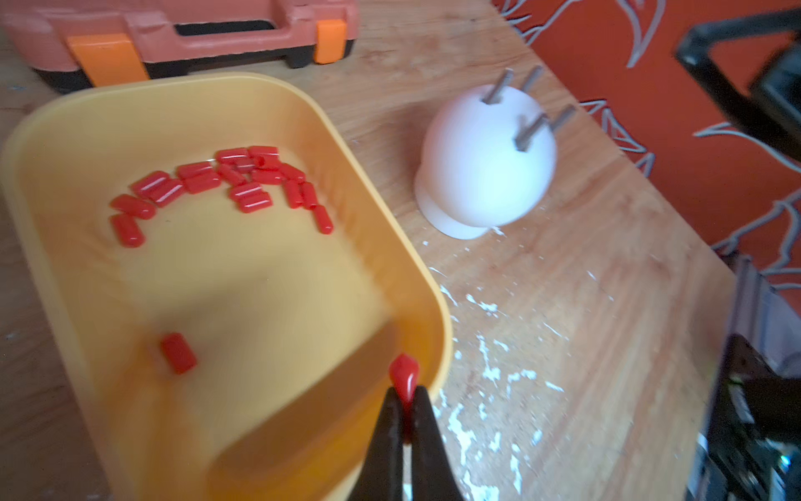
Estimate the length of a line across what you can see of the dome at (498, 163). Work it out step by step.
True size: about 10.9 cm
Edge pixels: (459, 97), (528, 212)
Size in pixels = sqrt((528 - 459)^2 + (212 - 97)^2) = 134 px
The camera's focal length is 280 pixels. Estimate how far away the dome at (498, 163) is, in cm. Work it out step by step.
Distance = focal length * true size / size in pixels = 280 * 10.9 / 134 = 22.8 cm
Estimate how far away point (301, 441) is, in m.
0.18
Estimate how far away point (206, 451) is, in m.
0.16
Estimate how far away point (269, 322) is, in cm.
20.1
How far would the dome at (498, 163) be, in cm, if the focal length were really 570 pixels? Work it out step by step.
Distance = focal length * true size / size in pixels = 570 * 10.9 / 134 = 46.4 cm
